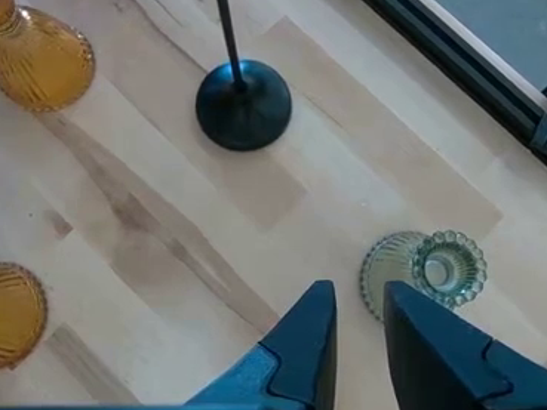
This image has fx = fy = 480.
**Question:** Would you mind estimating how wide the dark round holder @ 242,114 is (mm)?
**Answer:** 67

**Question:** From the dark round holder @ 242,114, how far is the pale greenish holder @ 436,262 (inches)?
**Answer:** 6.8

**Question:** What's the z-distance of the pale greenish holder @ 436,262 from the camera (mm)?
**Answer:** 252

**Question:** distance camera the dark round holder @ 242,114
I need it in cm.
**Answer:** 33.5

